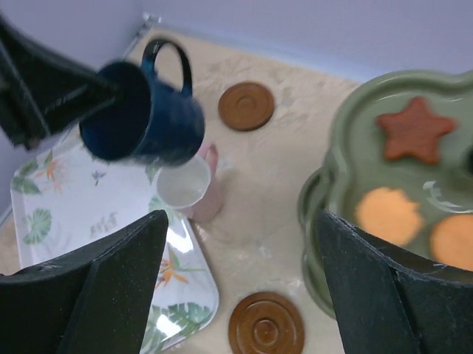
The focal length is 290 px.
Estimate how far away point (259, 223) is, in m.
0.479
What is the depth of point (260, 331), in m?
0.415
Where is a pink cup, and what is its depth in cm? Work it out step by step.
Location: (188, 187)
Opposite edges: (156, 187), (217, 180)
Apparent size = sqrt((217 - 156)^2 + (187 - 180)^2) = 61 px
Actual size ≈ 8.6 cm
Distance = focal length * actual size / apparent size = 290 * 8.6 / 61 = 40.9 cm
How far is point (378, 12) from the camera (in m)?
0.441
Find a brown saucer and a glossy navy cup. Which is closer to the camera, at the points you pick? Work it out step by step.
Brown saucer: pixel (267, 324), depth ≈ 41.7 cm
Glossy navy cup: pixel (157, 125), depth ≈ 24.2 cm
Comparison: 24.2 < 41.7
Answer: glossy navy cup
